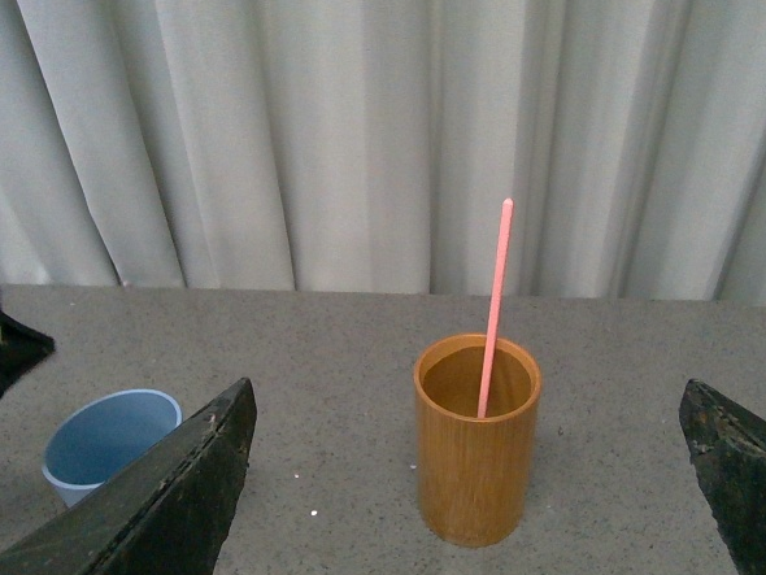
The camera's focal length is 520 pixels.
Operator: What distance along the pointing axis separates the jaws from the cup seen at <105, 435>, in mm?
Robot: 170
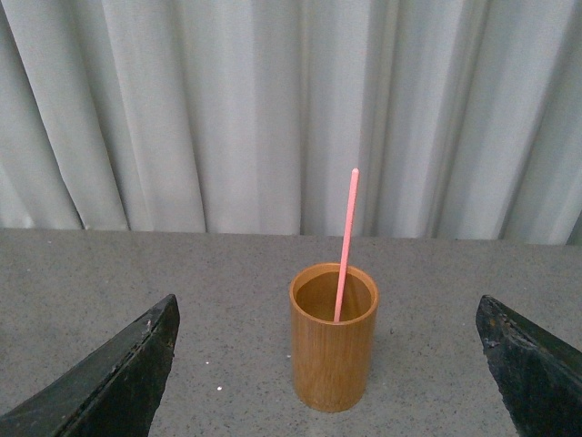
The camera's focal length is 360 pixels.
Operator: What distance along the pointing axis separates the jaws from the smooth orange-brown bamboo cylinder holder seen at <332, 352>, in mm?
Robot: 140
